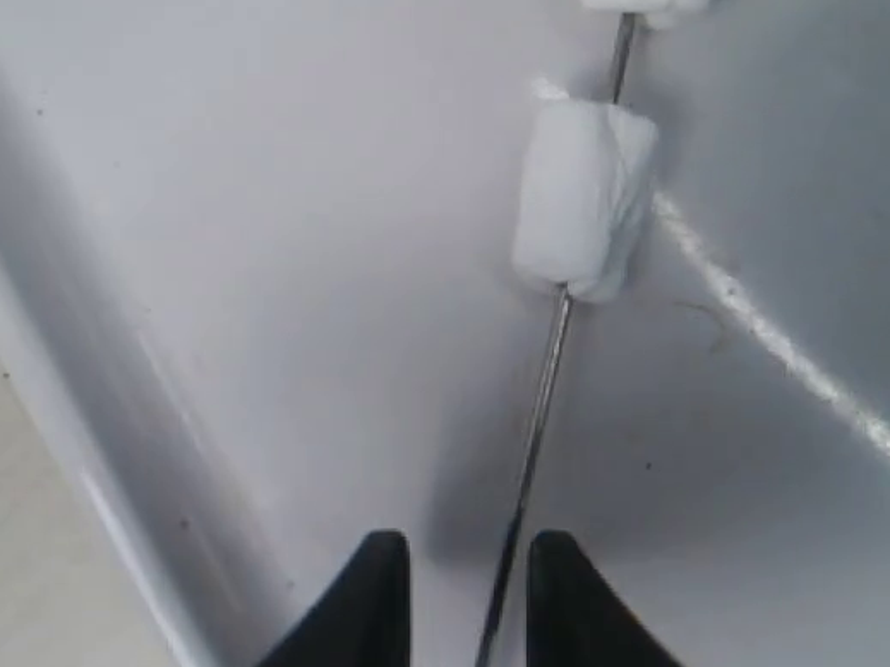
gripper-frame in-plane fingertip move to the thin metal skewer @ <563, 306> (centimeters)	1.5 to the right and 3.3 up
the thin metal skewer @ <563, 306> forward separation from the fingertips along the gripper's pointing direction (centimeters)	3.1
